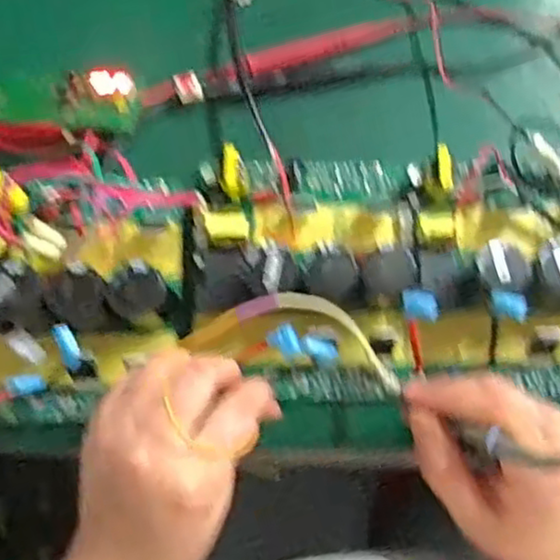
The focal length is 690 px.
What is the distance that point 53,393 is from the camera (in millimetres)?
397

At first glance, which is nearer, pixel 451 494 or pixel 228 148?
pixel 451 494

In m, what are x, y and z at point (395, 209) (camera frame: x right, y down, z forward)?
(0.070, -0.043, 0.412)

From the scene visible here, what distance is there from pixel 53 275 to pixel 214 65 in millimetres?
171

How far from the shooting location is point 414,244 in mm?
409

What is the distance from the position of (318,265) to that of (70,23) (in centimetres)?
24.3

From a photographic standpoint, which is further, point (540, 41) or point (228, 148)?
point (540, 41)

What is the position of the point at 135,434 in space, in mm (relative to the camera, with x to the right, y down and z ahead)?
(-65, 69, 325)

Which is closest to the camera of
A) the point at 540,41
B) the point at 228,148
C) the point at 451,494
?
the point at 451,494

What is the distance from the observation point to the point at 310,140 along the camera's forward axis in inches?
16.96

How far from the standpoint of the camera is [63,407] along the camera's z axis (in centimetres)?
39.7

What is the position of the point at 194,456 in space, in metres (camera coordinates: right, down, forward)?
(-0.038, 0.077, 0.317)

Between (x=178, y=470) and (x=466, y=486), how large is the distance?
0.137 m

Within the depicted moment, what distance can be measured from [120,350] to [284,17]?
0.237m

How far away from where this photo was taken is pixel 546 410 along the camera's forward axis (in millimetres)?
338

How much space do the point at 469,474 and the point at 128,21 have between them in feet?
1.134

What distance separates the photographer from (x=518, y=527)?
1.114 ft

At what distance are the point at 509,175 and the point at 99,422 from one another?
266 mm

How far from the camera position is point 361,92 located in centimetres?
42.9

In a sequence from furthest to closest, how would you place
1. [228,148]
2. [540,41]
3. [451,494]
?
[540,41] → [228,148] → [451,494]

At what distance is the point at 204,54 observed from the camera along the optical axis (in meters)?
0.438

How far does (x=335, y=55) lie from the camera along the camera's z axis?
0.429 metres
